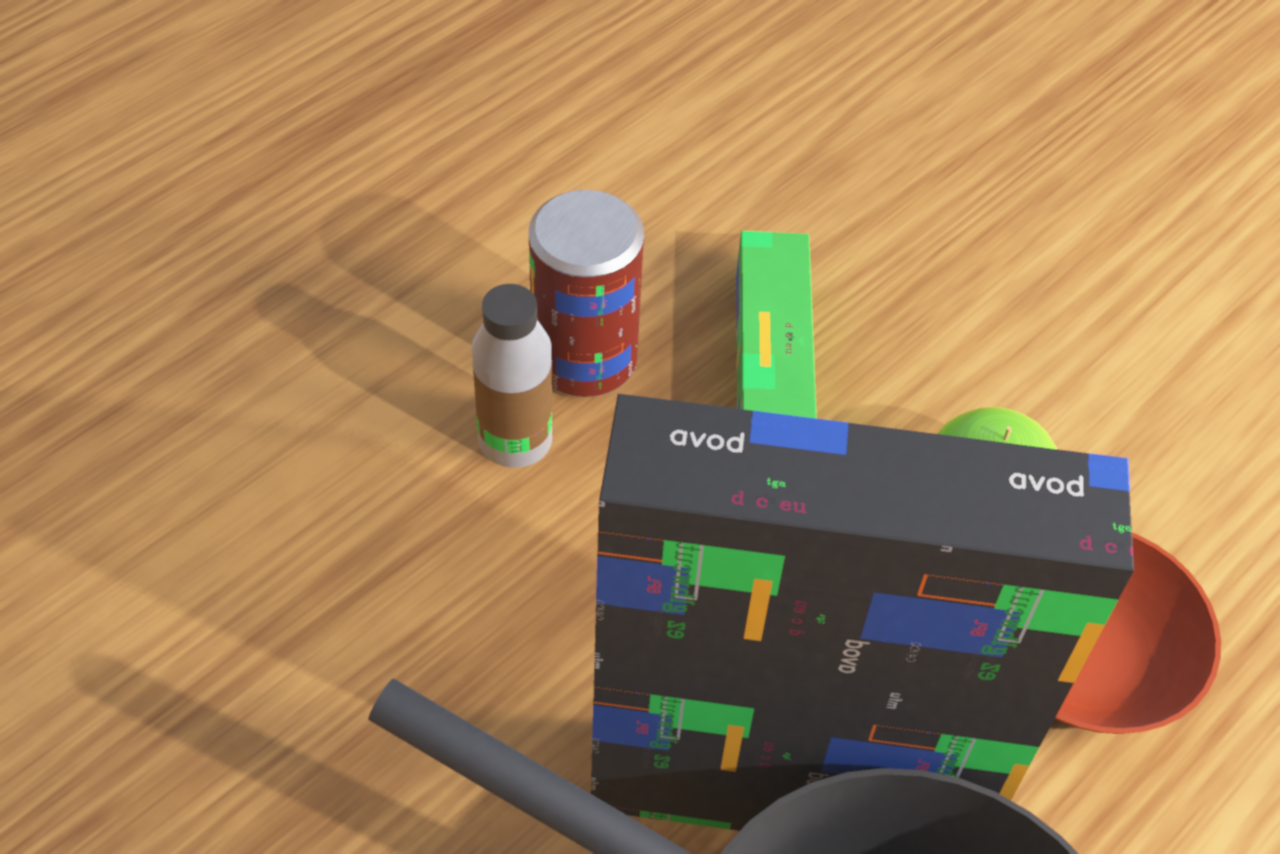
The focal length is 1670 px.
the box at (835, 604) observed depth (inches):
26.4
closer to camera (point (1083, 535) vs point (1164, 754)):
point (1083, 535)
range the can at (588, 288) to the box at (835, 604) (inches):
12.9
